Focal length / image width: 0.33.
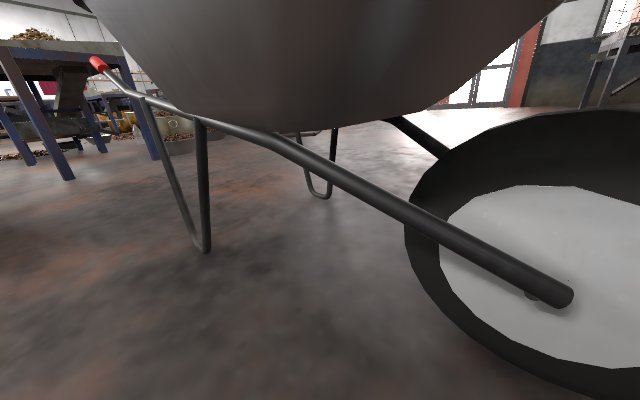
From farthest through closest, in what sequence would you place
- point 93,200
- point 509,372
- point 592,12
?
1. point 592,12
2. point 93,200
3. point 509,372

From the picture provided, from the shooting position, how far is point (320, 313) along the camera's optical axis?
0.429 metres

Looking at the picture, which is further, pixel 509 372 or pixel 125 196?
pixel 125 196

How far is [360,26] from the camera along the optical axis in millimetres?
160

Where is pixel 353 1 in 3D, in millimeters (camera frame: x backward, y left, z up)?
(-146, -21, 126)

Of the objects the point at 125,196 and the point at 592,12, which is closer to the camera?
the point at 125,196

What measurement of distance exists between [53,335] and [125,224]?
48.6cm

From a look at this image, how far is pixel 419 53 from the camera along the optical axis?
215 mm

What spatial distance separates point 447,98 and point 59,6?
10773 mm

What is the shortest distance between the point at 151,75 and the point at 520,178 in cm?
60.1

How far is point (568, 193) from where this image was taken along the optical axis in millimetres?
215

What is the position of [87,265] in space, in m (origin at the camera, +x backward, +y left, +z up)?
(-0.620, 0.626, -0.176)

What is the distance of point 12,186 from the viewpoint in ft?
4.735

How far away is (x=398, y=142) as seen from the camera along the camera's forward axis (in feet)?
6.100

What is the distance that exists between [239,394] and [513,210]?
16.44 inches

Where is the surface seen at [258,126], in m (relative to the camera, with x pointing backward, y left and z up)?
(-0.312, 0.083, 0.100)

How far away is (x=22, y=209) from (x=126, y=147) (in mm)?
2052

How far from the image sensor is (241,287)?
0.504 metres

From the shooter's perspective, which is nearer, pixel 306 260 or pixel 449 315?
pixel 449 315

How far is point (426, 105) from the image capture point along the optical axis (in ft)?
1.316

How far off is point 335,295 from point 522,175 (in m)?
0.363

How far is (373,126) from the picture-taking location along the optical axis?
2.915 meters

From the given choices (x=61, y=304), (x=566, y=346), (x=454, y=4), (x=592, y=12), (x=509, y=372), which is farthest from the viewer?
(x=592, y=12)
